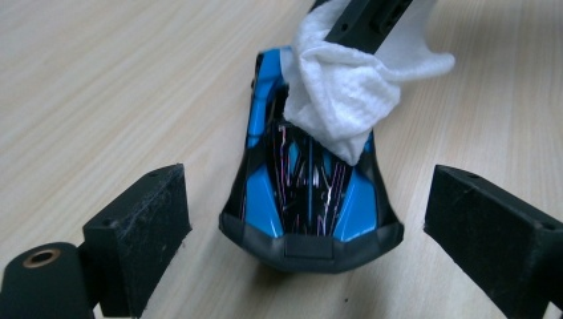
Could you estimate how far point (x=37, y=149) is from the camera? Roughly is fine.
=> 17 cm
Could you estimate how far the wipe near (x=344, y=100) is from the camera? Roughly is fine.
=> 12 cm
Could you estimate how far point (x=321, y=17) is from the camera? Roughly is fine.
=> 13 cm
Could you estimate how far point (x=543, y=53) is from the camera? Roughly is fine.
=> 20 cm
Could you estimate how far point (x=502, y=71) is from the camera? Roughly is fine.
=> 20 cm
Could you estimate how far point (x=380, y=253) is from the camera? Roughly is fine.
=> 10 cm
